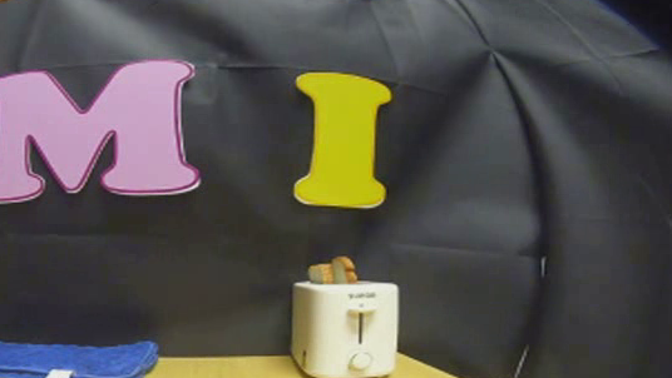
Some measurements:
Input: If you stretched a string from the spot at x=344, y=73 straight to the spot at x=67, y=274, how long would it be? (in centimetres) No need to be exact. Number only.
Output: 64
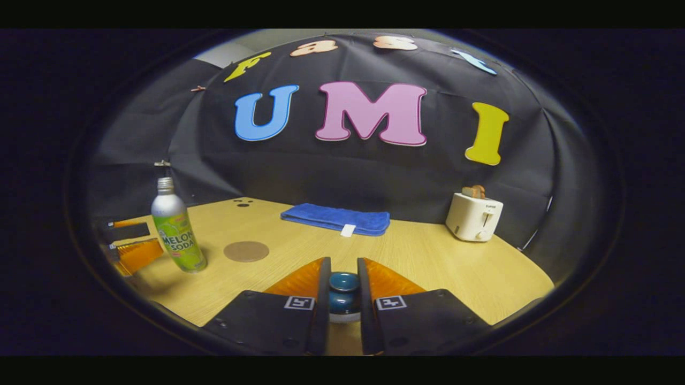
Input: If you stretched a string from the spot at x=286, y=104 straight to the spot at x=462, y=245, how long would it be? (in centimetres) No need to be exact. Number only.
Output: 83
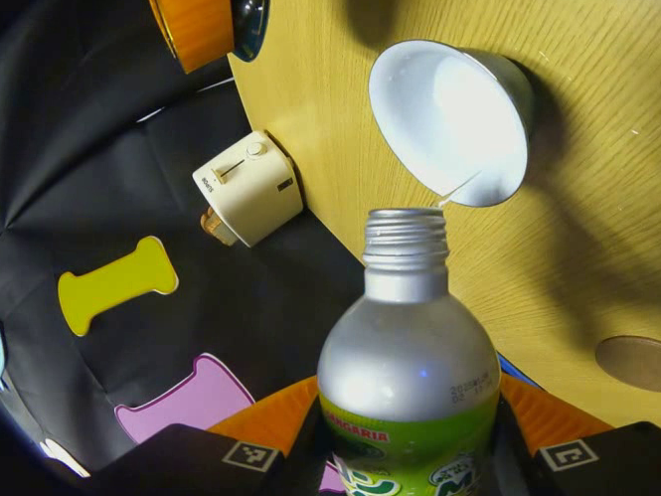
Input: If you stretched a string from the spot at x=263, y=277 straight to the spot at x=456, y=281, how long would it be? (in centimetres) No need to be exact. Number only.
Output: 35
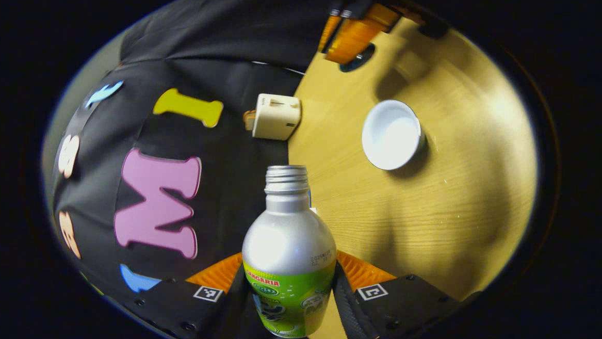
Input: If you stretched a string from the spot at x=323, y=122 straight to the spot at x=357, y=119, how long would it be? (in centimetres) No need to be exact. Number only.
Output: 15
